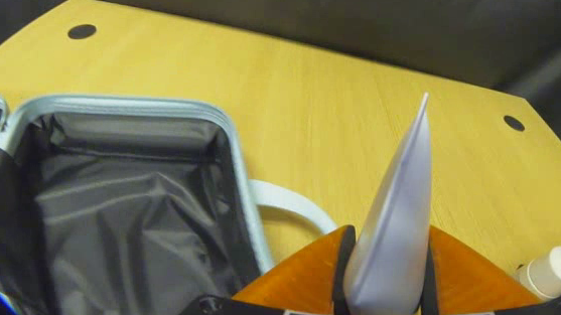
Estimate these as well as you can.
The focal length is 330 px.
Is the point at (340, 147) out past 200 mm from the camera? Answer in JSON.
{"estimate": true}
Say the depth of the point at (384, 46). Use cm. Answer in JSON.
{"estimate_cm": 56.5}
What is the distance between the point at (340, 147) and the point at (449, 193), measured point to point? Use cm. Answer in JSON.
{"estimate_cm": 15.5}
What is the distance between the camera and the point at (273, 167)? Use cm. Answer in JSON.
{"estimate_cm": 36.3}
